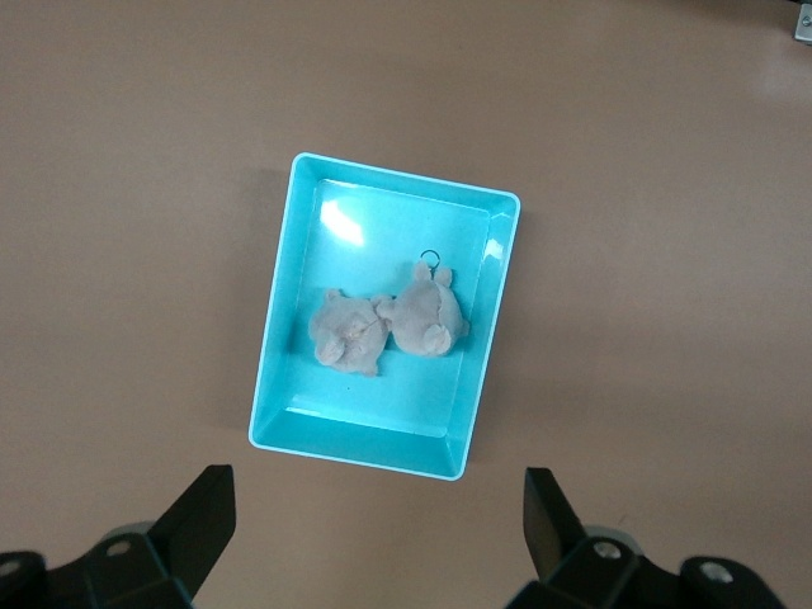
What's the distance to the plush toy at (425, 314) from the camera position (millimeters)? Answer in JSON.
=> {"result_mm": 554}
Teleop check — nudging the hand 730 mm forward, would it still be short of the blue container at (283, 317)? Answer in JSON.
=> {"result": false}
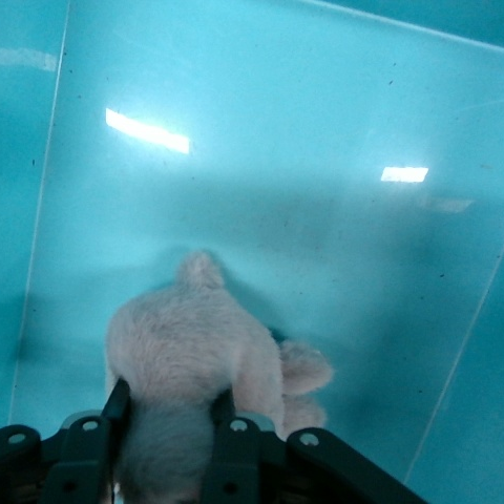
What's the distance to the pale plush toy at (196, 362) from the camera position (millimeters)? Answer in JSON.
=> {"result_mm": 142}
